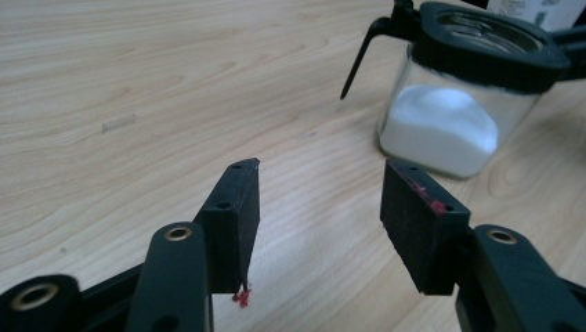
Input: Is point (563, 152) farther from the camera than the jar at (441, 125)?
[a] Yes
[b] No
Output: [a] Yes
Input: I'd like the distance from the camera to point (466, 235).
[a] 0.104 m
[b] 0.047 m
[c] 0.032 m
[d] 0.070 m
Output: [d] 0.070 m
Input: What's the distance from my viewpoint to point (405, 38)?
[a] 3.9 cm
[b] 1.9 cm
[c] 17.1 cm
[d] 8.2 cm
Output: [c] 17.1 cm
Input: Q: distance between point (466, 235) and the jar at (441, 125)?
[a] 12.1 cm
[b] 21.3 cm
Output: [a] 12.1 cm
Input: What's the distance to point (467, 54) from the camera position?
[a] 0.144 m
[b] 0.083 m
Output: [a] 0.144 m
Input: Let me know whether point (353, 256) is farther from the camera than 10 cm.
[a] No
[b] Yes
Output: [b] Yes
